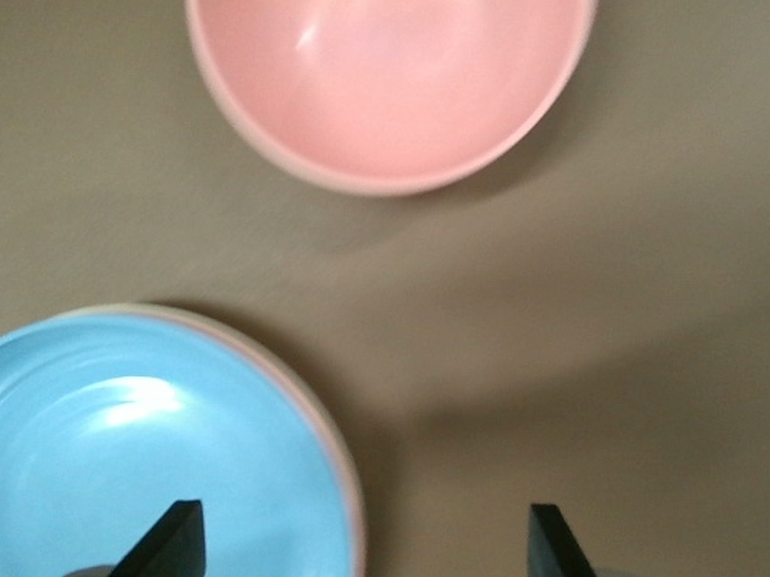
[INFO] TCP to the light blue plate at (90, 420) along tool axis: 3.5 inches
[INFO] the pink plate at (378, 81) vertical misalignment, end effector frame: up by 5.8 inches
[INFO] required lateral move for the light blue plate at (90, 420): left
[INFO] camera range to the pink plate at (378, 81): 9.0 inches
